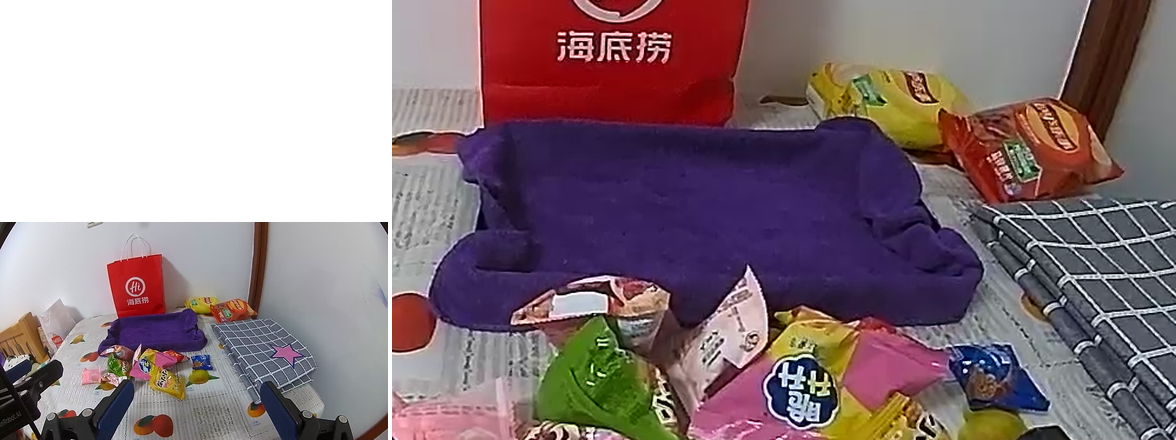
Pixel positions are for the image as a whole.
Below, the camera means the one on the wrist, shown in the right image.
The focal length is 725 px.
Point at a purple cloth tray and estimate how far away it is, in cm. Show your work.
Location: (708, 220)
Edge pixels: (475, 227), (940, 221)
Size in the image = √((940 − 475)² + (227 − 221)²) = 465 px
Actual size ≈ 33.1 cm
Depth = focal length × actual size ÷ size in the image = 725 × 33.1 ÷ 465 = 51.6 cm
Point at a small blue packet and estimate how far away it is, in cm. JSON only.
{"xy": [996, 375], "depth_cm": 41.4}
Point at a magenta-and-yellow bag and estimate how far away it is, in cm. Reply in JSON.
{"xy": [814, 391], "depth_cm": 34.3}
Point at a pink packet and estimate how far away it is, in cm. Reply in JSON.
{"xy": [445, 437], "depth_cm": 32.2}
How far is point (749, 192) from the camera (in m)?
0.58
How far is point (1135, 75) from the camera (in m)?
0.77
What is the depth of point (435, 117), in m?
0.64
